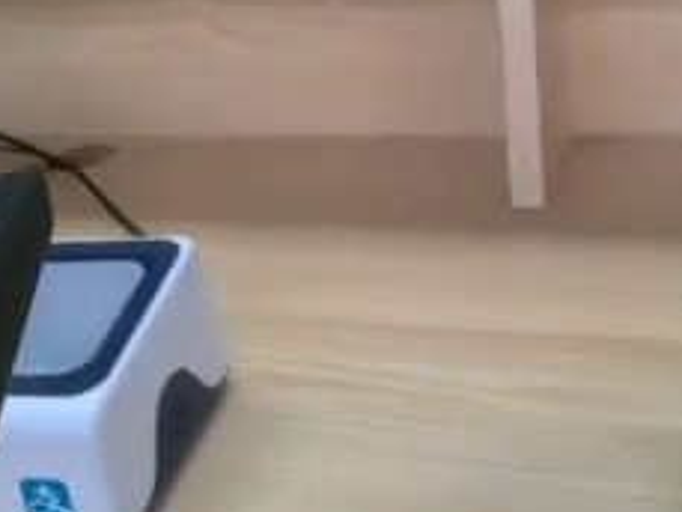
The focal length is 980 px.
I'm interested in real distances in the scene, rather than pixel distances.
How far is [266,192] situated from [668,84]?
248mm

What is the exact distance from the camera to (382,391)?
1.313ft

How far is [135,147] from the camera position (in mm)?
710

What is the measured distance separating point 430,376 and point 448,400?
18 mm

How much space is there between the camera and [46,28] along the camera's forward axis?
28.02 inches

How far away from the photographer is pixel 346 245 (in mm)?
519

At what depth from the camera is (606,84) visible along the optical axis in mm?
583

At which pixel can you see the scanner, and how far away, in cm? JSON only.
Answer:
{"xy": [87, 427], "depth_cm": 31.5}

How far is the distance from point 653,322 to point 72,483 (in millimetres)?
242

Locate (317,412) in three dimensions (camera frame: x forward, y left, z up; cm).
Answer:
(39.5, 1.0, -6.3)

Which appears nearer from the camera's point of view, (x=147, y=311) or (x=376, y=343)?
(x=147, y=311)

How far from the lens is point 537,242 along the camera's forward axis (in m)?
0.49

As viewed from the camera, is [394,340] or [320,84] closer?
[394,340]

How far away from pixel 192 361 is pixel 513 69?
0.755 ft

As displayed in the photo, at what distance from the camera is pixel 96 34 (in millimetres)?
701

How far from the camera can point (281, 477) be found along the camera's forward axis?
364 mm

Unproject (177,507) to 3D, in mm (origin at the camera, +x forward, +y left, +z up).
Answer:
(358, 59, -91)

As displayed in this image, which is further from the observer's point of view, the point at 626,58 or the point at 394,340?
the point at 626,58
